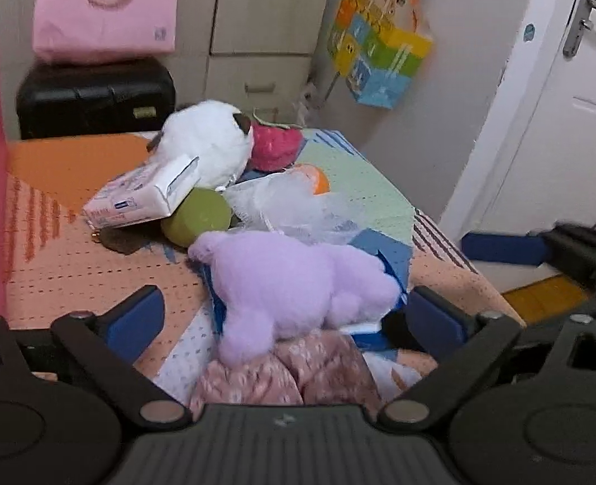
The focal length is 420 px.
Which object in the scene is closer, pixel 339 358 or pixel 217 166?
pixel 339 358

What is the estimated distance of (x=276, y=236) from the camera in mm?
227

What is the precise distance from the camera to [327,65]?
117.5cm

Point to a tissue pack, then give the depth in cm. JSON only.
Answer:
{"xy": [143, 195], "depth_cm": 23.5}

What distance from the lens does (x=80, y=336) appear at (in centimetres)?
8.4

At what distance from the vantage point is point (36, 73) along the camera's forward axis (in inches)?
28.23

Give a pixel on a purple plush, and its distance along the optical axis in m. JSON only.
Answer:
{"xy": [294, 282], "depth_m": 0.204}

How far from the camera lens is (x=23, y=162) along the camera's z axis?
305 millimetres

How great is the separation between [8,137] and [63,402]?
3.605 ft

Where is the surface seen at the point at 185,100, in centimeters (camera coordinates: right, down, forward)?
(-31.6, -39.2, 109.2)

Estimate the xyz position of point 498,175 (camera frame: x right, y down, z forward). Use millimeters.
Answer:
(457, -140, 863)

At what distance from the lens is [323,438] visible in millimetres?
59

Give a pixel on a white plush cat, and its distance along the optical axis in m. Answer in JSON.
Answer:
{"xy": [210, 139], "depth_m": 0.285}

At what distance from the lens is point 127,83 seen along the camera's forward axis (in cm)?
77.0

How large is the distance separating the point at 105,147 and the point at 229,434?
0.36 metres

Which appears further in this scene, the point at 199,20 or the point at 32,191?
the point at 199,20

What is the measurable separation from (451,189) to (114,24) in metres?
0.80

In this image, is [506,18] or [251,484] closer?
[251,484]

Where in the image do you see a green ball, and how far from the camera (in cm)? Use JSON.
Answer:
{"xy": [196, 217], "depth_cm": 25.8}

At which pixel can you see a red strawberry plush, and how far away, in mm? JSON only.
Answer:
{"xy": [275, 145], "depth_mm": 364}

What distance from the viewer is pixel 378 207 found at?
1.238 feet

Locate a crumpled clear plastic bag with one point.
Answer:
(289, 201)

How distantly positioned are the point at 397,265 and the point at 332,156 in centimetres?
16.1
